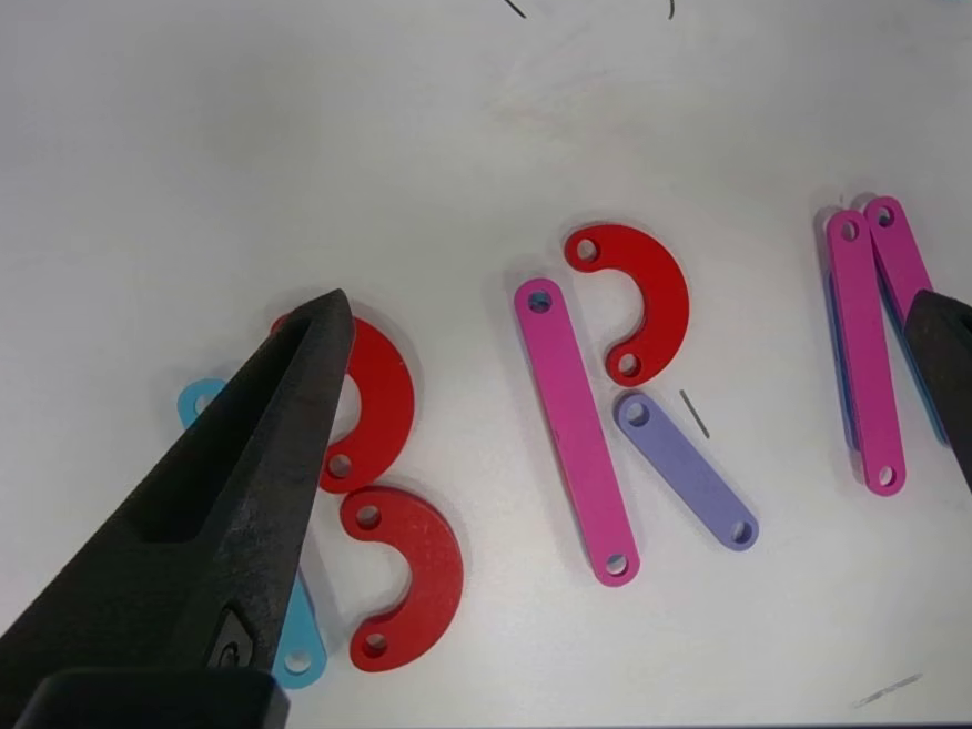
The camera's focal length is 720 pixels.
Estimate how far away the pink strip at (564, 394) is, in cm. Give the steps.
Real size ≈ 13.2 cm
Edges: (531, 280), (621, 584)
Size in pixels = √((621 − 531)² + (584 − 280)²) = 317 px
Depth = focal length × real size ÷ size in pixels = 720 × 13.2 ÷ 317 = 30.0 cm
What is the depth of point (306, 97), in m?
0.274
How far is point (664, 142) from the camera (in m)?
0.308
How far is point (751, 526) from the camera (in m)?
0.316
